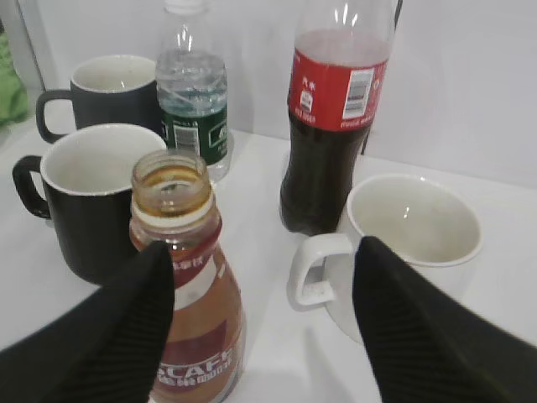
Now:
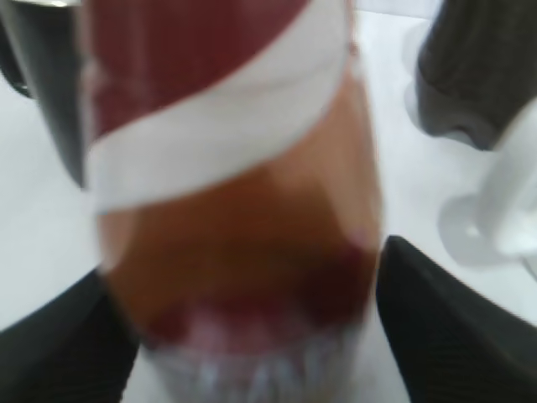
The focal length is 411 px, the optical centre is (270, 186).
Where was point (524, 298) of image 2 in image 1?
[313, 322]
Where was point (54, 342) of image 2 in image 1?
on the gripper
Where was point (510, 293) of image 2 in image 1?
[307, 320]
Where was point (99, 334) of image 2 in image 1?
on the gripper
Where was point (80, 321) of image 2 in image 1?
on the gripper
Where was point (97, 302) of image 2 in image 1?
on the gripper
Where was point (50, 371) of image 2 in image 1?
on the gripper
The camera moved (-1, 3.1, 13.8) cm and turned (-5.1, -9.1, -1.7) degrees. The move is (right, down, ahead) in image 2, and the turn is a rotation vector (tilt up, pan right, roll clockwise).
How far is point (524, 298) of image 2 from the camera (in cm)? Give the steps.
Match in image 1: (313, 322)
Lens distortion: small
Without the rotation = (313, 322) rotated by (5.1, 9.1, 1.7) degrees = (375, 288)
Disparity in x = 375 - 524 = -149 px
Pixels from centre = 375 - 270 = 105 px
Depth = (focal length × move right - pixels from centre × move ahead) / disparity = (411 × (-1) - 105 × 13.8) / (-149) = (-411 - 1449) / (-149) = -1860 / (-149) = 12.5 cm
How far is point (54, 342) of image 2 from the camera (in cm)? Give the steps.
Match in image 1: it moves with the camera, so can't triangulate
Estimated depth ≈ 6.9 cm
